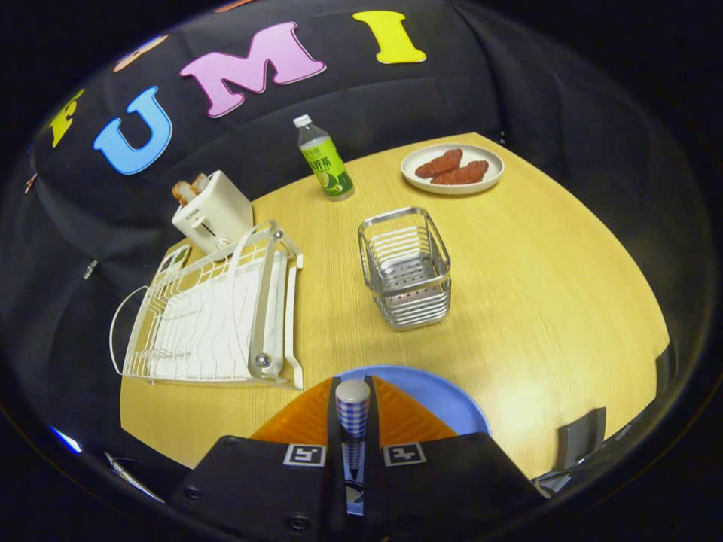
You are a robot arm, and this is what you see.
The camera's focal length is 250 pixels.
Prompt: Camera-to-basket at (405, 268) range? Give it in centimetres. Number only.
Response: 29.8

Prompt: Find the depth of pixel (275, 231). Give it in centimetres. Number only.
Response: 33.8

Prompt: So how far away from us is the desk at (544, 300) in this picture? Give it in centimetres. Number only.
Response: 21.6

